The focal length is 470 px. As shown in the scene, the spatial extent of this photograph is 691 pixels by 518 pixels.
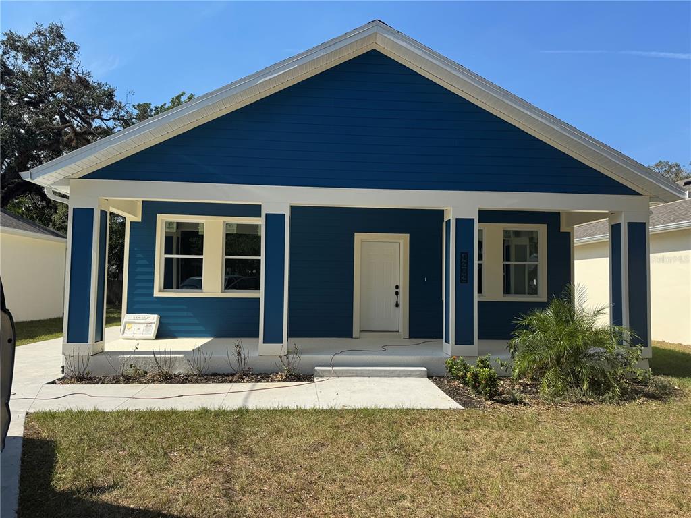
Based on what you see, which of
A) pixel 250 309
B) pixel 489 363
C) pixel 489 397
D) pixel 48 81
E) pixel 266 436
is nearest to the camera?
pixel 266 436

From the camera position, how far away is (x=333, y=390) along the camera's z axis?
7074mm

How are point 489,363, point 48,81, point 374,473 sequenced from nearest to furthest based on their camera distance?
point 374,473, point 489,363, point 48,81

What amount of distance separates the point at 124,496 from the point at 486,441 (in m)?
3.45

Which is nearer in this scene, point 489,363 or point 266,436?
point 266,436

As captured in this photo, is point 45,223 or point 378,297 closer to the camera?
point 378,297

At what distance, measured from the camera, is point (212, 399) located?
255 inches

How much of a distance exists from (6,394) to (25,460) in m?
1.59

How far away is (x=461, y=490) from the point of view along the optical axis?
388cm

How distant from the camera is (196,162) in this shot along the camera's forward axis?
796cm

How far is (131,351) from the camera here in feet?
26.8

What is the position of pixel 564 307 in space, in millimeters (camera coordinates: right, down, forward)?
(3506, 773, 7598)

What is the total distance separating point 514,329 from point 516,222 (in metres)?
2.43

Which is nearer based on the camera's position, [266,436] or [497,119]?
[266,436]

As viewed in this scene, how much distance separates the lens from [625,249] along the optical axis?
8477mm

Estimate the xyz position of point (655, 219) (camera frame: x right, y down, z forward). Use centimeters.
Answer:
(918, -117, 1405)

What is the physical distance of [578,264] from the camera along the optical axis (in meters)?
17.3

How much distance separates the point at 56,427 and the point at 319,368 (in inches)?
152

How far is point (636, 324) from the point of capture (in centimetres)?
841

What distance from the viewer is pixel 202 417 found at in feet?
18.4

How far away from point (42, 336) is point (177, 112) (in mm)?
8330

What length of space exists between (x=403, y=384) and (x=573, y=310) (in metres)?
2.97

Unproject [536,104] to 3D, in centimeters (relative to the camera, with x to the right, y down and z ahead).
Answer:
(326, -264, 812)
